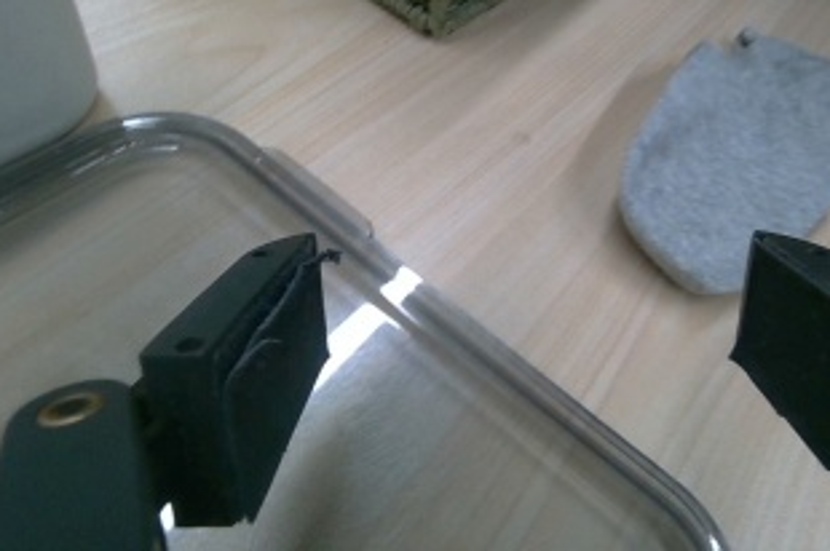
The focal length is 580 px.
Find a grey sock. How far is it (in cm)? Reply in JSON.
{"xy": [753, 135], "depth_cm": 22.1}
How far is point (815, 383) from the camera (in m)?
0.081
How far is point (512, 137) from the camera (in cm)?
19.8
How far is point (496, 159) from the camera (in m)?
0.191
